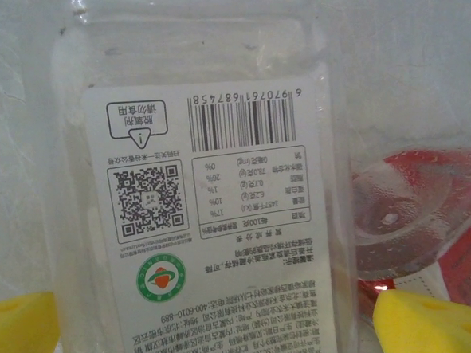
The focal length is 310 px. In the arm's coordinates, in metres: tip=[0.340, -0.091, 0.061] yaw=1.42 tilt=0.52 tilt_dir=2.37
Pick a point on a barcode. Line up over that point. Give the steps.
Barcode: pixel (221, 126)
Going straight down, the gripper lands at: (217, 307)
Error right in the picture ~ -0.002 m
Error up in the picture ~ 0.051 m
Picture right, in the arm's axes = (cos(yaw), sin(yaw)) = (cos(1.42), sin(1.42)) = (0.150, 0.989)
Picture up, in the arm's axes = (-sin(yaw), cos(yaw)) = (-0.989, 0.150)
Move = error right * picture right + error up * picture up = -0.002 * (0.150, 0.989) + 0.051 * (-0.989, 0.150) = (-0.051, 0.006) m
New position = tip + move = (0.340, -0.091) + (-0.051, 0.006) = (0.289, -0.085) m
Distance to move = sqrt((-0.051)**2 + 0.006**2) = 0.051 m
Lined up before moving (within 0.02 m)? 0.051 >= 0.02, so no
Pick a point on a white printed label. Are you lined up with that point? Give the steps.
White printed label: pixel (207, 168)
Going straight down, the gripper lands at: (217, 307)
Error right in the picture ~ -0.005 m
Error up in the picture ~ 0.041 m
Picture right, in the arm's axes = (cos(yaw), sin(yaw)) = (cos(1.42), sin(1.42)) = (0.150, 0.989)
Picture up, in the arm's axes = (-sin(yaw), cos(yaw)) = (-0.989, 0.150)
Move = error right * picture right + error up * picture up = -0.005 * (0.150, 0.989) + 0.041 * (-0.989, 0.150) = (-0.041, 0.001) m
New position = tip + move = (0.340, -0.091) + (-0.041, 0.001) = (0.299, -0.090) m
Distance to move = sqrt((-0.041)**2 + 0.001**2) = 0.041 m
Lined up (within 0.02 m)? 0.041 >= 0.02, so no
